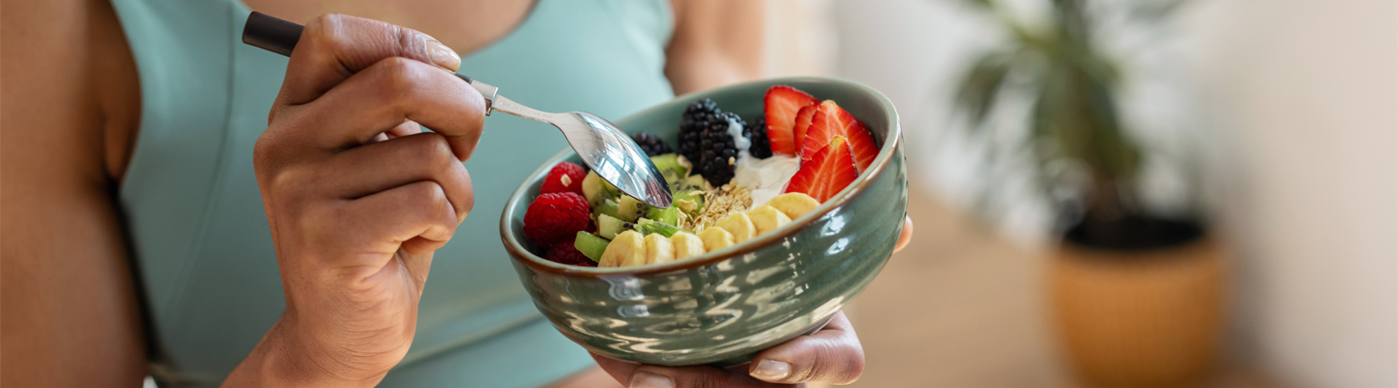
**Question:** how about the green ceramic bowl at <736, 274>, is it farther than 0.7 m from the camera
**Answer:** no

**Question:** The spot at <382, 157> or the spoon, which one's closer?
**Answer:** the spot at <382, 157>

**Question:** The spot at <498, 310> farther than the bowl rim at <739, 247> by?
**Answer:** 0.22 m

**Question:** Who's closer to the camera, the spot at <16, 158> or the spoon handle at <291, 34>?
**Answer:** the spoon handle at <291, 34>

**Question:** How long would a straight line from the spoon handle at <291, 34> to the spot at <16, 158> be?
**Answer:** 0.20 m

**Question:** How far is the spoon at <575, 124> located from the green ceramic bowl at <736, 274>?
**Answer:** 0.11 m

